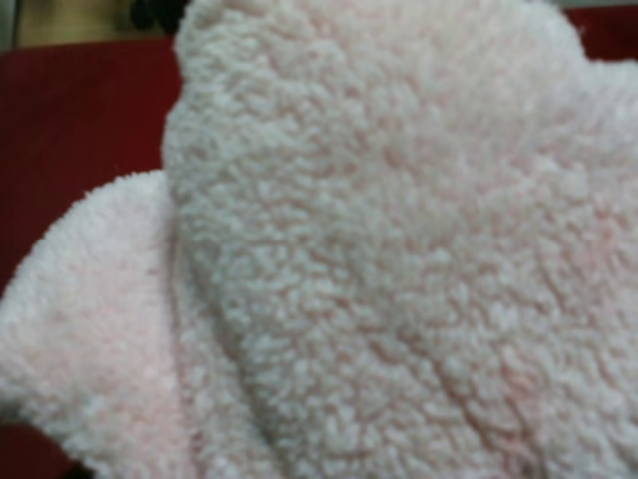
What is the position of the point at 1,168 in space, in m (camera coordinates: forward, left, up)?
(0.386, 0.201, 0.046)

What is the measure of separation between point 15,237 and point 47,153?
0.196 feet

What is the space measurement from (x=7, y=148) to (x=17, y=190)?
0.03 metres

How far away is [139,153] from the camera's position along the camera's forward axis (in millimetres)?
393

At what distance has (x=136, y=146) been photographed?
39.5cm

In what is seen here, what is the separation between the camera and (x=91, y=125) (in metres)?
0.40

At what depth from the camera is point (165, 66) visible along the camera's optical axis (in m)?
0.42

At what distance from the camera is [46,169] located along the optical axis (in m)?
0.39

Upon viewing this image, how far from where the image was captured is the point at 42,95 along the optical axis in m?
0.41

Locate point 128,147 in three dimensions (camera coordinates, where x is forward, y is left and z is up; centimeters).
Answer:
(39.5, 12.5, 6.1)

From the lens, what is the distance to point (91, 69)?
16.44 inches

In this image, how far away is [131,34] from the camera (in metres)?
1.32

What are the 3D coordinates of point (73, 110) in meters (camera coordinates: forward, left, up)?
(0.405, 0.164, 0.086)

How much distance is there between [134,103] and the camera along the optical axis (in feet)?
1.34
